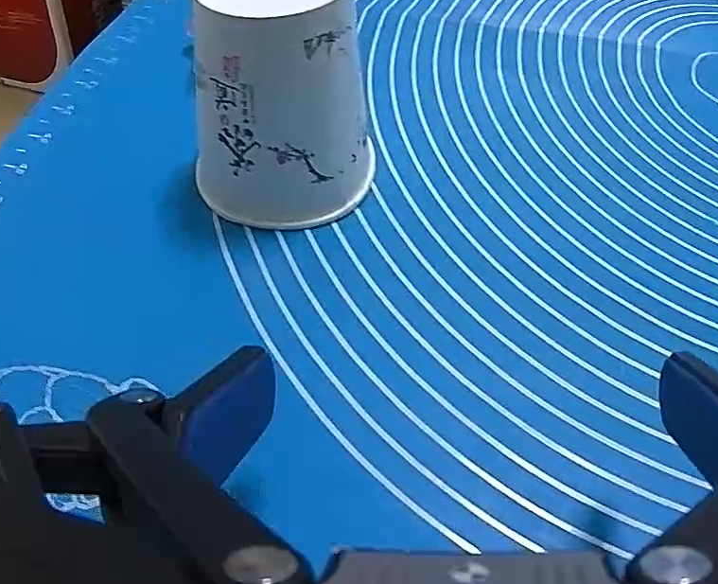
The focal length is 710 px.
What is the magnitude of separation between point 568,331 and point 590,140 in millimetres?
95

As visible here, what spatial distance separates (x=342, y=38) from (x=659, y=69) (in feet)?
0.575

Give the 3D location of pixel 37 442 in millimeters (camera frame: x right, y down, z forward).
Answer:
(-48, 23, 96)

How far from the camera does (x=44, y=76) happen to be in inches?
38.43

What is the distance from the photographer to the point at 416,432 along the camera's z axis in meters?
0.191

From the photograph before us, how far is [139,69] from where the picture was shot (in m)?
0.299

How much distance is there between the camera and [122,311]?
0.712 feet

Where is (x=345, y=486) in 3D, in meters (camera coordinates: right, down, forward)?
(-0.005, 0.051, 0.182)

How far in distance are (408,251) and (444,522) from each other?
0.092 metres

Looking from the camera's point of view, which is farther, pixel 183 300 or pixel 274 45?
pixel 183 300

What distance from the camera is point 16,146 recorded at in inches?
10.56

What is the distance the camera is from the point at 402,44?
309 mm

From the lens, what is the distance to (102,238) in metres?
0.236

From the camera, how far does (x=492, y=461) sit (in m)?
0.185

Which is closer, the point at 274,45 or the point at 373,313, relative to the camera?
the point at 274,45

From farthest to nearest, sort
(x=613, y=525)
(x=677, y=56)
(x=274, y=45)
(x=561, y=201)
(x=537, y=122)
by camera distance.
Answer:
(x=677, y=56), (x=537, y=122), (x=561, y=201), (x=274, y=45), (x=613, y=525)

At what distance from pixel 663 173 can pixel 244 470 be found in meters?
0.188

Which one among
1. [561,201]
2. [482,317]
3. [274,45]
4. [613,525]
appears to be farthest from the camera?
[561,201]

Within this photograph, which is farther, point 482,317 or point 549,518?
point 482,317

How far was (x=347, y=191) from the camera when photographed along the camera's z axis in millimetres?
237

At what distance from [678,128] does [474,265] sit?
12.1cm

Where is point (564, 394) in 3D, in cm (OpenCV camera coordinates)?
(5.8, 3.0, 19.7)

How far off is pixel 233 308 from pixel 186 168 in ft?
0.223
